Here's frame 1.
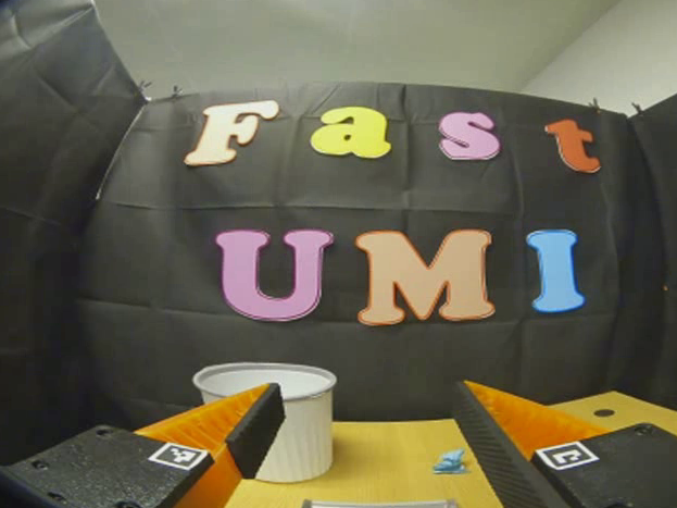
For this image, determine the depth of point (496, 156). 75.6 cm.
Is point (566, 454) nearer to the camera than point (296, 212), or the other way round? Point (566, 454).
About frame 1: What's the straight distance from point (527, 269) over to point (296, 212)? 55.6 cm.
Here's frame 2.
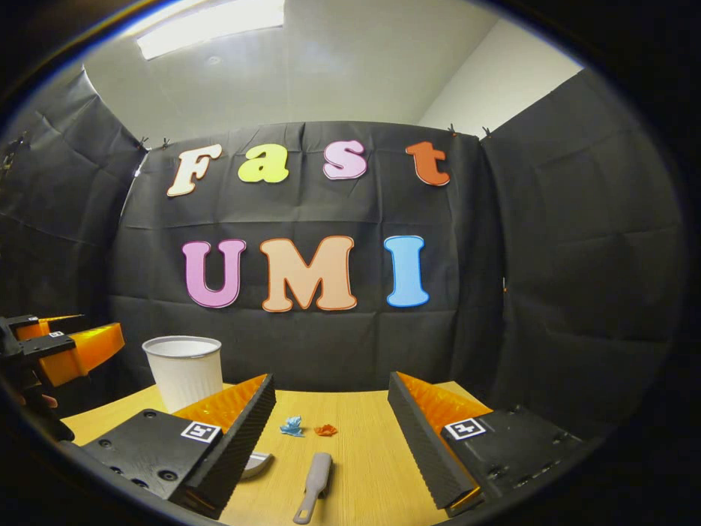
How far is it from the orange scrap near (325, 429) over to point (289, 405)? 16.6 cm.
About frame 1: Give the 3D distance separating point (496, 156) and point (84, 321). 120.4 cm.
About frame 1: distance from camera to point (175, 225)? 77.7 cm.
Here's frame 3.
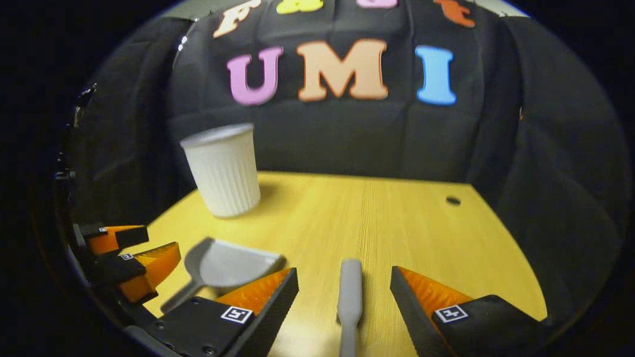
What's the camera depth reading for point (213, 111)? 66.0 cm.
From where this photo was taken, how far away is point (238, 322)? 5.7 cm.
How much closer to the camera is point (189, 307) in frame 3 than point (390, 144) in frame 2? 76.6 cm.
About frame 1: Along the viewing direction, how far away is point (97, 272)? 76.4 cm.
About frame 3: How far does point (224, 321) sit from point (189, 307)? 2.4 cm.
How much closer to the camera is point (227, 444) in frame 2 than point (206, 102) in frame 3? 58.7 cm.
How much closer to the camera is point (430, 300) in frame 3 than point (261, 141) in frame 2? 72.0 cm.
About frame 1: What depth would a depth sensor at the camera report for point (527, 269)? 71.0 cm.
